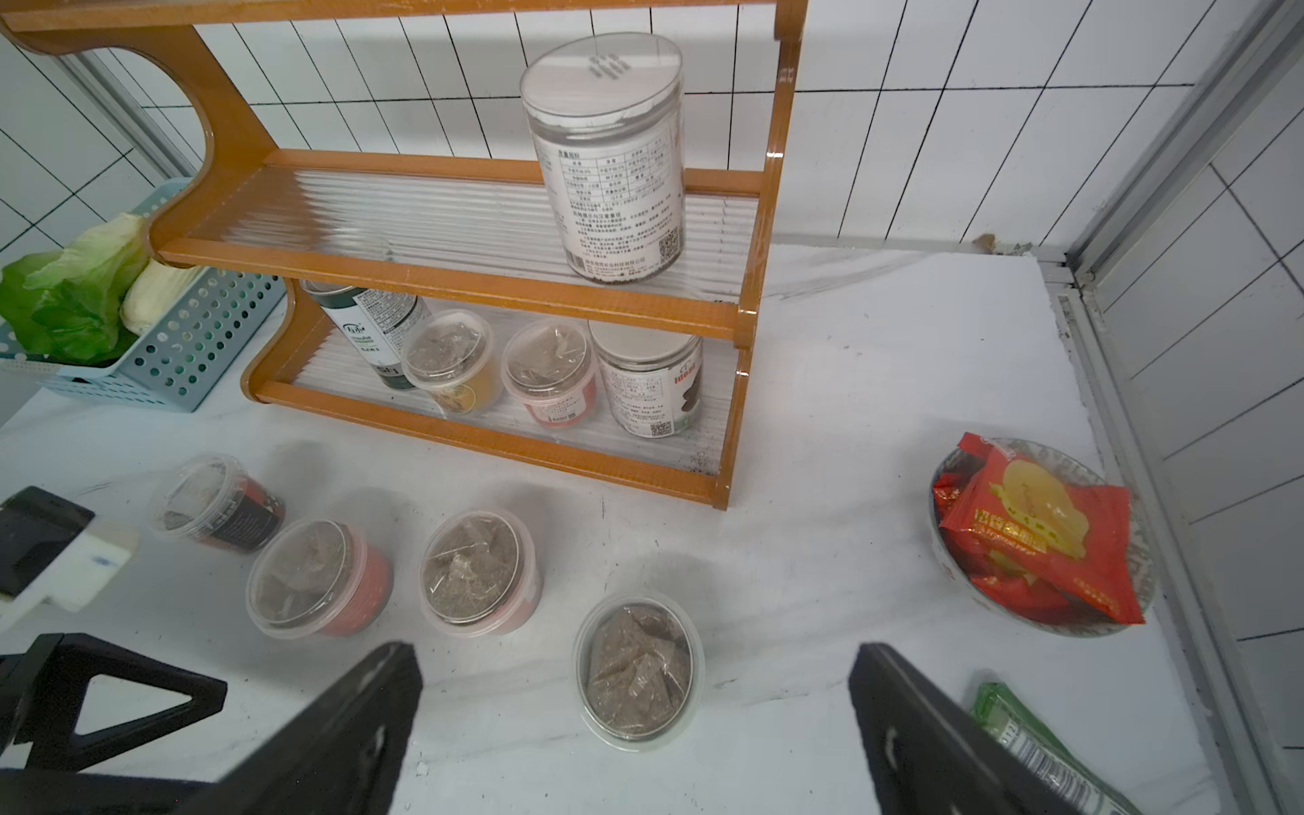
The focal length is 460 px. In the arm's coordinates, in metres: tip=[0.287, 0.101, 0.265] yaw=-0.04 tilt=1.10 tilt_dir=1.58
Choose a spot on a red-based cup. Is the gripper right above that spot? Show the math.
Red-based cup: at (319, 578)
Spot straight below the gripper: (669, 730)
Offset right in the picture ≈ -0.237 m
Offset up in the picture ≈ 0.082 m
Picture right, in the arm's axes = (cos(yaw), sin(yaw)) = (cos(-0.04), sin(-0.04)) = (0.999, -0.040)
Picture up, in the arm's axes = (-sin(yaw), cos(yaw)) = (0.040, 0.999)
Move = offset right · picture right + offset up · picture up = -0.237 · (0.999, -0.040) + 0.082 · (0.040, 0.999) = (-0.233, 0.091) m
New position = tip + move = (0.287, 0.101) + (-0.233, 0.091) = (0.054, 0.192) m
Length of the move = √((-0.233)² + 0.091²) = 0.250 m
Lined up (within 0.02 m)? 0.250 ≥ 0.02, so no
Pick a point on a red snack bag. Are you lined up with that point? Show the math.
Red snack bag: at (1053, 524)
Spot straight below the gripper: (669, 730)
Offset right in the picture ≈ 0.235 m
Offset up in the picture ≈ 0.095 m
Picture right, in the arm's axes = (cos(yaw), sin(yaw)) = (cos(-0.04), sin(-0.04)) = (0.999, -0.040)
Picture up, in the arm's axes = (-sin(yaw), cos(yaw)) = (0.040, 0.999)
Move = offset right · picture right + offset up · picture up = 0.235 · (0.999, -0.040) + 0.095 · (0.040, 0.999) = (0.239, 0.086) m
New position = tip + move = (0.287, 0.101) + (0.239, 0.086) = (0.526, 0.187) m
Length of the move = √(0.239² + 0.086²) = 0.254 m
Lined up (within 0.02 m)? 0.254 ≥ 0.02, so no
